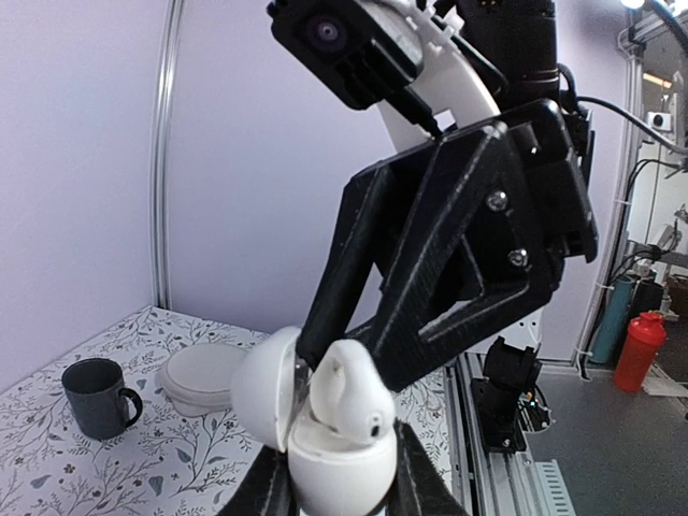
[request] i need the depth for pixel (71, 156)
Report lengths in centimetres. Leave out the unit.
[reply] 53.2
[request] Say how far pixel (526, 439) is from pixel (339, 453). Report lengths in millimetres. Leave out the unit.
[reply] 564
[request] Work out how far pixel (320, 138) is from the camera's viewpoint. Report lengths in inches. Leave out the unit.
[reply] 27.9
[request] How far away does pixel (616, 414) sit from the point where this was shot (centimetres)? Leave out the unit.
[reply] 51.4
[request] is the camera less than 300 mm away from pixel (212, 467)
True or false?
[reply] false
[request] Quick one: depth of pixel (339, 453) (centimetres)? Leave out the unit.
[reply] 6.6
